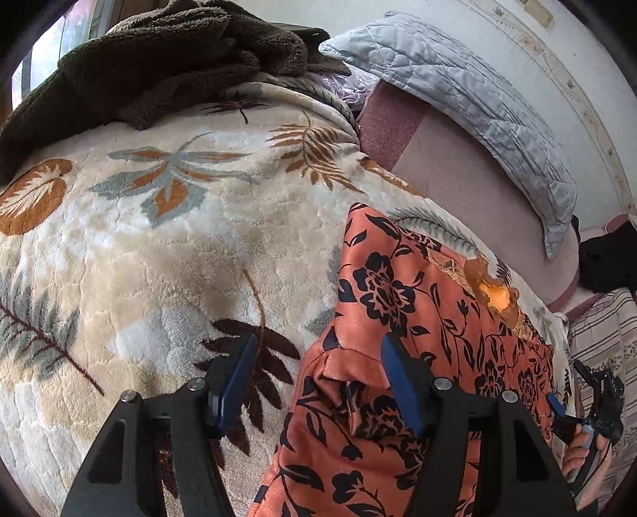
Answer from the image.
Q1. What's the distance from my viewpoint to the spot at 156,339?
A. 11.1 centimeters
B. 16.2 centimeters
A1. A

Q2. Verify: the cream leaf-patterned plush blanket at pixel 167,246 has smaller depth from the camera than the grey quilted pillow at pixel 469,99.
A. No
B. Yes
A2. B

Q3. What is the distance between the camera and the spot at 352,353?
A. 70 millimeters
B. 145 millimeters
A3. B

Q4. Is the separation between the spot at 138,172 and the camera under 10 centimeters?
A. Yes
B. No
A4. B

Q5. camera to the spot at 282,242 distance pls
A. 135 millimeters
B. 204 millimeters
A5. B

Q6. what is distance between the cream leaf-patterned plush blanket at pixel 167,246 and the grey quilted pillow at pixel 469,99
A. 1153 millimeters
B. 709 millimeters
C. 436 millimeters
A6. C

